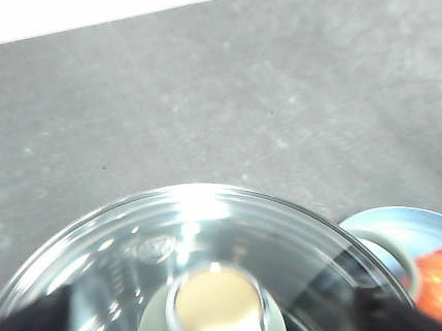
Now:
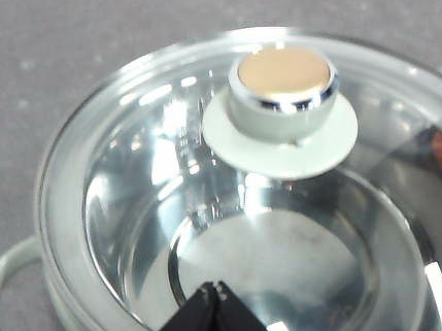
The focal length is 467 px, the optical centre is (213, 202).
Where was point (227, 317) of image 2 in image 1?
on the gripper
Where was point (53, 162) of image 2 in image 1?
out of view
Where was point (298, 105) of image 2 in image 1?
out of view
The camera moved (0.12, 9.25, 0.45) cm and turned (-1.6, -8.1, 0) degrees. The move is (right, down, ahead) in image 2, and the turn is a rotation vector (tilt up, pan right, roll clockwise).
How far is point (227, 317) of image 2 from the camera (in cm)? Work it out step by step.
In image 1: it moves with the camera, so can't triangulate
Depth: about 10.6 cm
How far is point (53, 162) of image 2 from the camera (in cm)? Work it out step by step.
In image 1: out of view, so can't triangulate
Depth: about 24.7 cm
